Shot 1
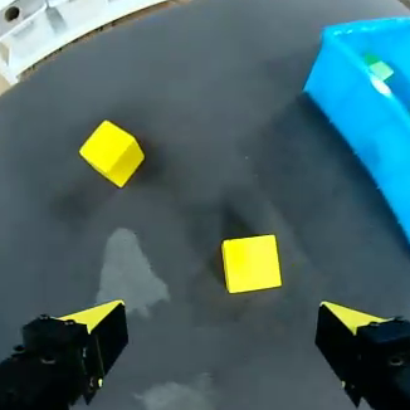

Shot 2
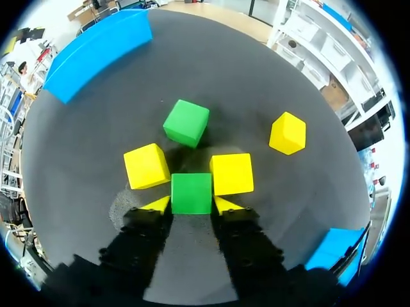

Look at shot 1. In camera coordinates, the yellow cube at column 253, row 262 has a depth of 14.8 centimeters.
